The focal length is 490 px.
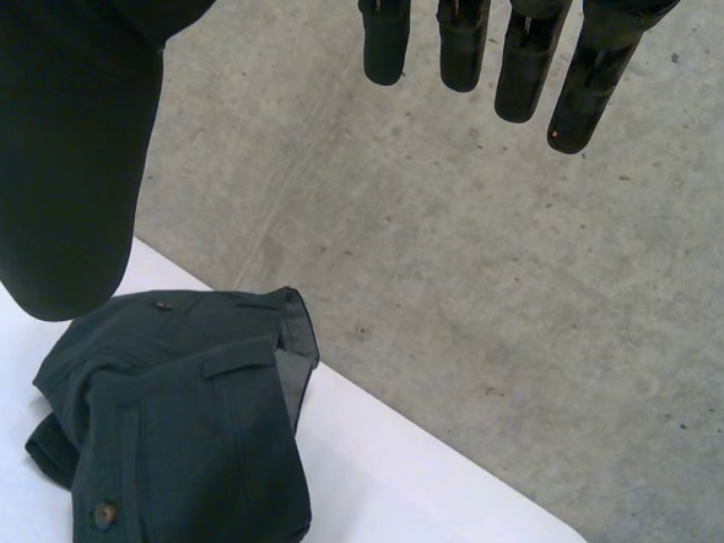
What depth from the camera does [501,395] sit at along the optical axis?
2.273 ft

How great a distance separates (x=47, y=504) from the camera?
13.66 inches

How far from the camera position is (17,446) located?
371 mm

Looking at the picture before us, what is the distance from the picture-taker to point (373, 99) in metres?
0.671

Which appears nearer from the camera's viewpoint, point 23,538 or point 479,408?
point 23,538

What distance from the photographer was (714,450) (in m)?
0.630

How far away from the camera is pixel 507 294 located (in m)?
0.667

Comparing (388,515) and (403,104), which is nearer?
(388,515)

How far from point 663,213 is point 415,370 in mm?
391

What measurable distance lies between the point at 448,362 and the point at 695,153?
16.30 inches

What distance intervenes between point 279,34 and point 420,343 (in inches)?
19.45

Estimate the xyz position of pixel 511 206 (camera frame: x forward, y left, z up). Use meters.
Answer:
(0.647, -0.201, 0.088)

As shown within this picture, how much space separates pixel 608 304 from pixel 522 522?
31.0 cm

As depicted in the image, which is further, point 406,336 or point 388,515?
point 406,336

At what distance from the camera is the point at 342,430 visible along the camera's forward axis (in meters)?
0.614

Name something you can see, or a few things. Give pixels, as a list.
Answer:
- shorts [181, 439]

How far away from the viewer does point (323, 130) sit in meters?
0.696

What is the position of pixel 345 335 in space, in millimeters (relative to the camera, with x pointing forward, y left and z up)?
(737, 25, -96)
